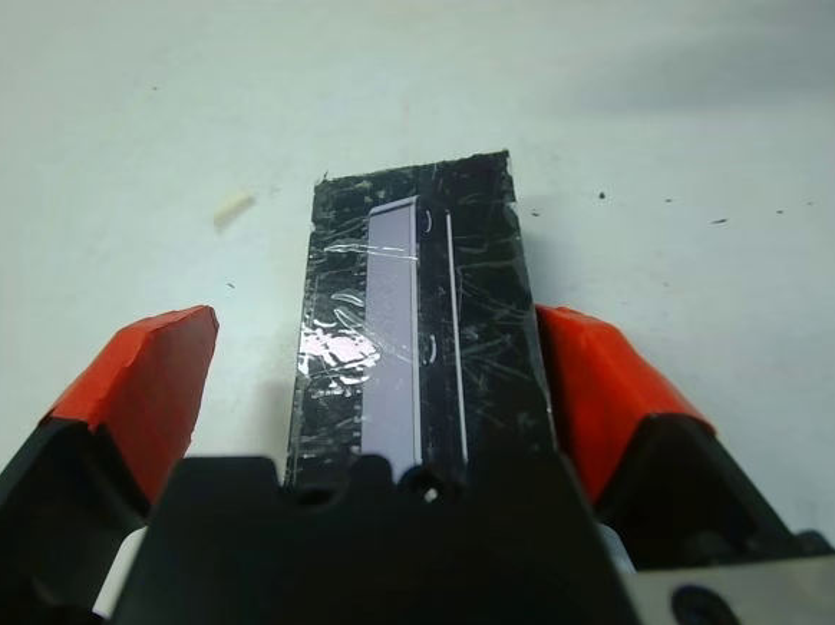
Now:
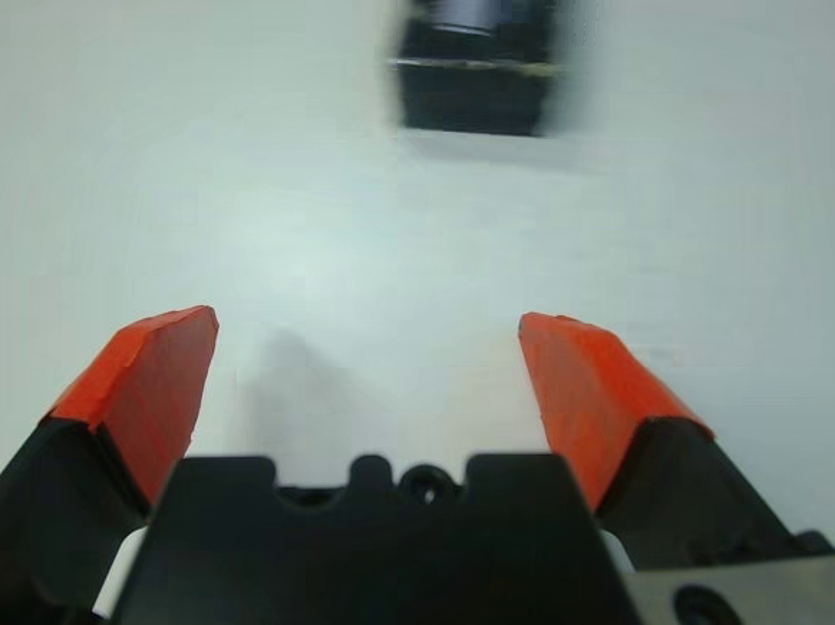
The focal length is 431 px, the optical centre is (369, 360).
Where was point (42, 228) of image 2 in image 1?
out of view
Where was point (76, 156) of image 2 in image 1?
out of view
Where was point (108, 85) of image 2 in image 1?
out of view
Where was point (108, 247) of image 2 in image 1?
out of view
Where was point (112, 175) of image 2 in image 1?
out of view
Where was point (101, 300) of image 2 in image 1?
out of view
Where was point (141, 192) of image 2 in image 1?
out of view
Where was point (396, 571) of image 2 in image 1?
on the gripper
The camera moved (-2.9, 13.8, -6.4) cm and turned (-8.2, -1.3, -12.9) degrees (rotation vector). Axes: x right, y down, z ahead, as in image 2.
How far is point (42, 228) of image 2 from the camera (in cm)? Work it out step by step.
Same point in image 1: out of view, so can't triangulate
Depth ~ 16.3 cm
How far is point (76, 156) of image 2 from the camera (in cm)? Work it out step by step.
Same point in image 1: out of view, so can't triangulate
Depth ~ 17.3 cm
